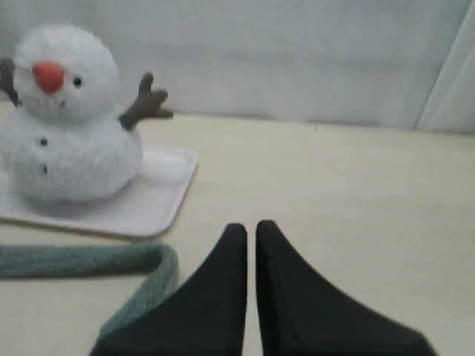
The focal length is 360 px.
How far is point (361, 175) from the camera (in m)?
0.558
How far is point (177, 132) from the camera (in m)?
0.636
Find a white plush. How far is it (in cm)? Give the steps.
Pixel: (67, 148)
Opposite edges: (71, 26), (71, 201)
Apparent span = 201 − 26 = 175 px
Physical span ≈ 19.2 cm
Depth = focal length × physical span / apparent span = 360 × 19.2 / 175 = 39.5 cm
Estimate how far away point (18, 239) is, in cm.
38.9
